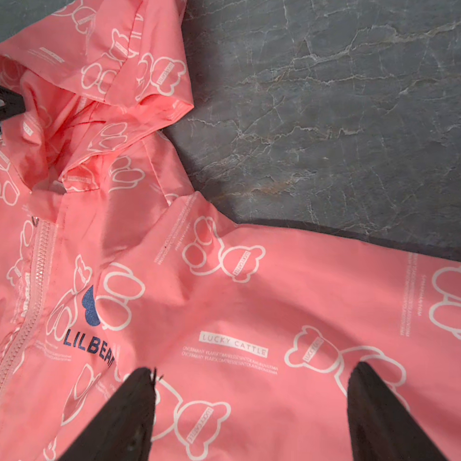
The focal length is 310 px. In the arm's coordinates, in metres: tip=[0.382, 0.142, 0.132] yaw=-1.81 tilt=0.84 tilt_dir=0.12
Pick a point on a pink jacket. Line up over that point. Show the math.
Pink jacket: pixel (74, 272)
Going straight down, the gripper lands at: (312, 359)
Offset right in the image ≈ -0.221 m
Offset up in the image ≈ 0.059 m
Image right, in the arm's axes = (cos(yaw), sin(yaw)) = (cos(-1.81), sin(-1.81)) = (-0.237, -0.972)
Image up, in the arm's axes = (-sin(yaw), cos(yaw)) = (0.972, -0.237)
Move = offset right · image right + offset up · image up = -0.221 · (-0.237, -0.972) + 0.059 · (0.972, -0.237) = (0.110, 0.201) m
New position = tip + move = (0.382, 0.142) + (0.110, 0.201) = (0.492, 0.343) m
Length of the move = √(0.110² + 0.201²) = 0.229 m
Lined up already (within 0.02 m)? 0.229 ≥ 0.02, so no
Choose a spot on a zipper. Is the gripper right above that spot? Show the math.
Zipper: pixel (43, 227)
Going straight down, the gripper lands at: (312, 359)
Offset right in the image ≈ -0.267 m
Offset up in the image ≈ 0.103 m
Image right, in the arm's axes = (cos(yaw), sin(yaw)) = (cos(-1.81), sin(-1.81)) = (-0.237, -0.972)
Image up, in the arm's axes = (-sin(yaw), cos(yaw)) = (0.972, -0.237)
Move = offset right · image right + offset up · image up = -0.267 · (-0.237, -0.972) + 0.103 · (0.972, -0.237) = (0.163, 0.235) m
New position = tip + move = (0.382, 0.142) + (0.163, 0.235) = (0.545, 0.377) m
Length of the move = √(0.163² + 0.235²) = 0.286 m
Lined up (within 0.02 m)? 0.286 ≥ 0.02, so no
